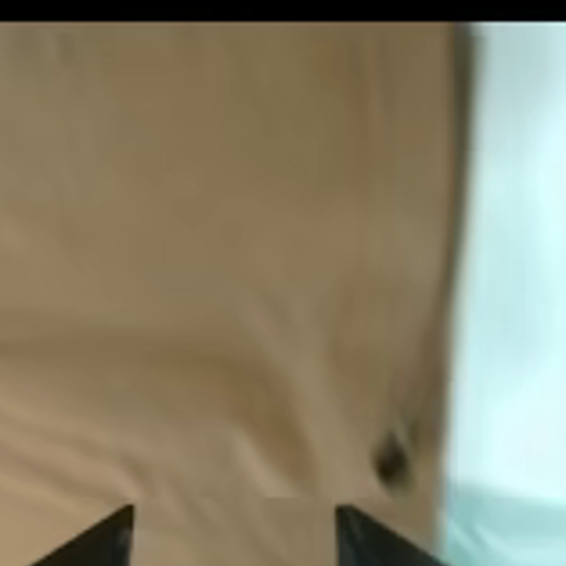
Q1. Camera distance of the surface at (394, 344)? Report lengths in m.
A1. 0.217 meters

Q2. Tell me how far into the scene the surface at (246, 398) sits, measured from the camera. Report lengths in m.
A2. 0.247 meters

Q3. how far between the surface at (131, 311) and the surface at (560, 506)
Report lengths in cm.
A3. 13.6 centimeters

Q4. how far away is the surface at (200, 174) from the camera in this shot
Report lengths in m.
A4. 0.222 meters

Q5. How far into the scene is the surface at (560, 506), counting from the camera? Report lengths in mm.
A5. 215 millimeters

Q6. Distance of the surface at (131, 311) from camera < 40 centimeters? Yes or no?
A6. yes

